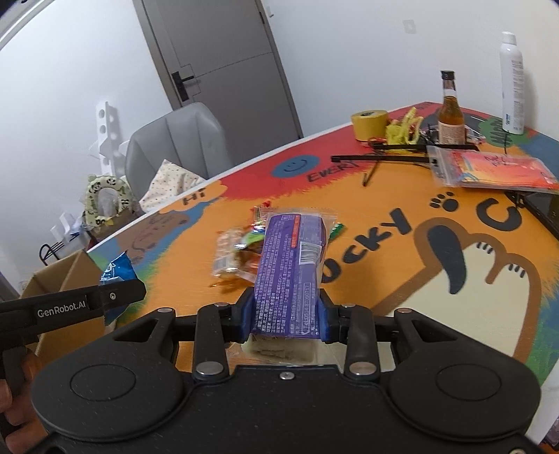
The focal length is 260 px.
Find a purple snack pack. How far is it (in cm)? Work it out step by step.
Location: (286, 287)
Edge pixels: (257, 272), (318, 277)
Size in the image = sqrt((318 - 257)**2 + (277 - 272)**2) = 61 px
Real size ~ 3.3 cm
Distance from the camera = focal length * real size / size in the image = 260 * 3.3 / 61 = 14.1 cm
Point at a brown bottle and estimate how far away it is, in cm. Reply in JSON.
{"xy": [451, 117], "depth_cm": 34.7}
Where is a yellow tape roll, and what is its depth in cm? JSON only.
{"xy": [369, 123], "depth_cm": 46.6}
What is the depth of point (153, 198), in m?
0.948
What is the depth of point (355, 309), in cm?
9.5
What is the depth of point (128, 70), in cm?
131.1
